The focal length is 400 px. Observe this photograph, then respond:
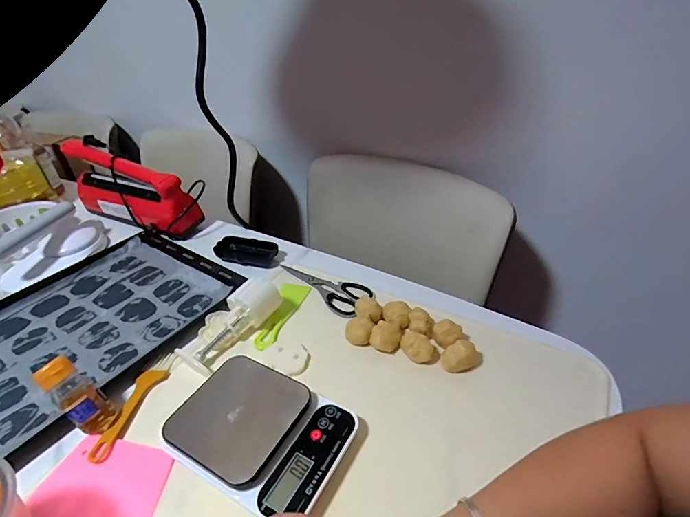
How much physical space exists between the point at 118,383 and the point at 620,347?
98.9 cm

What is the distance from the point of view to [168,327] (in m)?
0.578

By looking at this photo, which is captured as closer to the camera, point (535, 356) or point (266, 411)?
point (266, 411)

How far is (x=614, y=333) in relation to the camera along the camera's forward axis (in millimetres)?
888

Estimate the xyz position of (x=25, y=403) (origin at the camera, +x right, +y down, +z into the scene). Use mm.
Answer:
(-390, 177, 486)

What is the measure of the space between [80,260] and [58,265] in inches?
1.35

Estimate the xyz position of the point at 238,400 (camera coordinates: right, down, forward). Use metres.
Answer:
(-0.116, 0.155, 0.436)

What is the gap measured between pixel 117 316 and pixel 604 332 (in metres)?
0.978

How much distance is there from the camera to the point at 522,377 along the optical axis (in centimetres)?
48.4

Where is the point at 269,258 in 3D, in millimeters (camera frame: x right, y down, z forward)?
(-130, 1, 687)

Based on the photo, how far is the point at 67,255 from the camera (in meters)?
0.709

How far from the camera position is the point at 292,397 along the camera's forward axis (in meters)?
0.437

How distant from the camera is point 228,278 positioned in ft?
2.129

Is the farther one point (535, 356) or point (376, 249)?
point (376, 249)

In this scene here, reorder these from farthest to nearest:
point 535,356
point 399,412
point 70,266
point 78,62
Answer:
1. point 78,62
2. point 70,266
3. point 535,356
4. point 399,412

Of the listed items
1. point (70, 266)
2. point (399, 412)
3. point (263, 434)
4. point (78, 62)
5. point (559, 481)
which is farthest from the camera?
point (78, 62)

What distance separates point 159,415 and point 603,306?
0.879m

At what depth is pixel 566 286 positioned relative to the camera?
875mm

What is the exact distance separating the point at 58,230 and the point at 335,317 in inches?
21.19

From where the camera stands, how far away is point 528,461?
350mm

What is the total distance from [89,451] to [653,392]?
3.480 feet

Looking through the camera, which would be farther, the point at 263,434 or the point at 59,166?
the point at 59,166

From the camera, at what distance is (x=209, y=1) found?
3.087 ft
